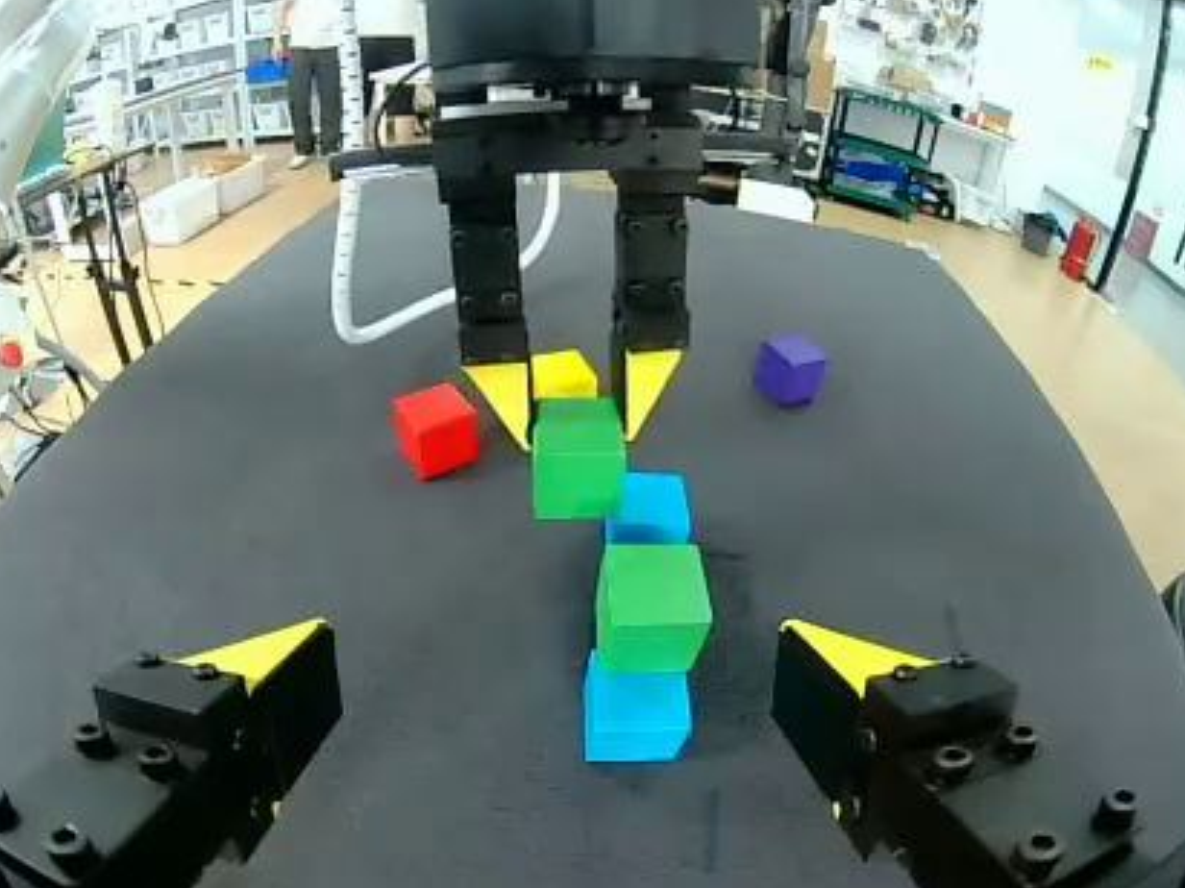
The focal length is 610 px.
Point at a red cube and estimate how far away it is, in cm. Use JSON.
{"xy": [439, 436], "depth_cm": 27.5}
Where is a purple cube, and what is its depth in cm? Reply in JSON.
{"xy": [794, 364], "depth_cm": 33.5}
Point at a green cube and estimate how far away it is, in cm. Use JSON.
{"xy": [653, 583], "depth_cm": 17.3}
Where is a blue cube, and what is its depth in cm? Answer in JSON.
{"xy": [638, 713], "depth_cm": 16.8}
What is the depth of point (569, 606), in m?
0.233
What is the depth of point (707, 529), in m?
0.271
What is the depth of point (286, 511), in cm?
25.7
